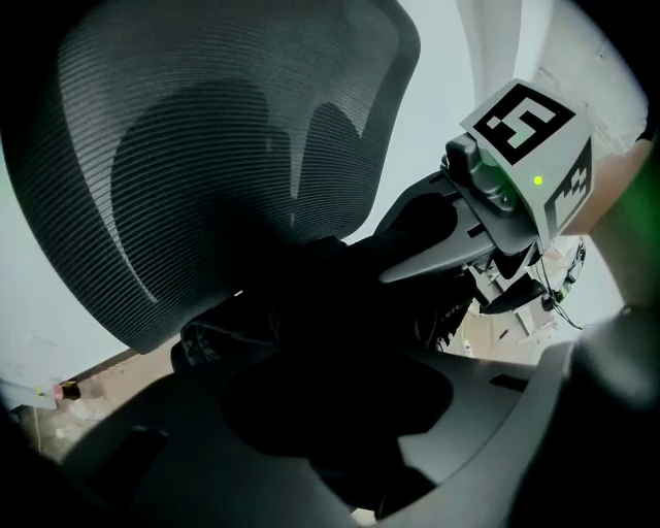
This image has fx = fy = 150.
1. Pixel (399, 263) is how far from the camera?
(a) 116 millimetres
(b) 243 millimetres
a
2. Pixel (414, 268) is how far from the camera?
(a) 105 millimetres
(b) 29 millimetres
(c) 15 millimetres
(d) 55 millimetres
a
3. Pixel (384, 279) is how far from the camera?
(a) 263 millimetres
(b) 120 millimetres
b
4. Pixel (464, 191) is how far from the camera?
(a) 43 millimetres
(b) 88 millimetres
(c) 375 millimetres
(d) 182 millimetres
b
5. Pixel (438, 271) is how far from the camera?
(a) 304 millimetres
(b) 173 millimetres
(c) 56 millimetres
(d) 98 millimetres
d
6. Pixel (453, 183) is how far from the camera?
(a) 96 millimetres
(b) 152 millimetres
a
